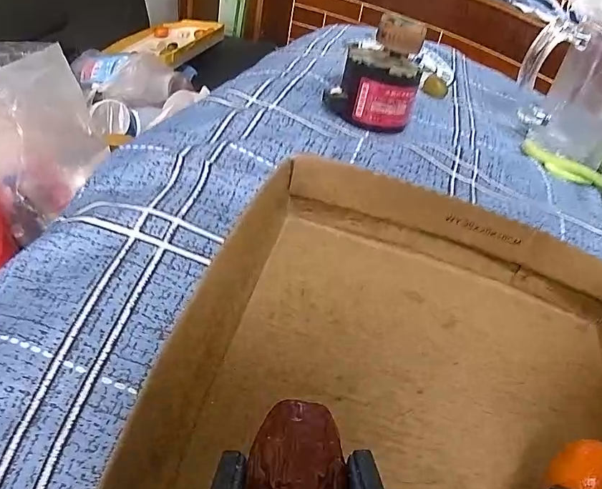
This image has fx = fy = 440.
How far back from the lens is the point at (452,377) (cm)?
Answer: 17.3
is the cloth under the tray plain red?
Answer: No, the cloth is blue with white stripes.
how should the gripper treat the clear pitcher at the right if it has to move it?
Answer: Grip the handle gently, keep it upright
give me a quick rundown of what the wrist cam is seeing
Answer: The view looks down past two dark gripper tips into an open cardboard tray on a patterned cloth. Household clutter sits around it, including a jar, a clear pitcher and some plastic bags and bottles. A wooden panel with light lines runs along the back.
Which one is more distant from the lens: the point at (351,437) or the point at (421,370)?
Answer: point at (421,370)
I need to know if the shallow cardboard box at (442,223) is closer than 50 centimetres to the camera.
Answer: yes
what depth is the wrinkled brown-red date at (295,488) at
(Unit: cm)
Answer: 9.0
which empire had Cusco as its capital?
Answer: The Inca Empire
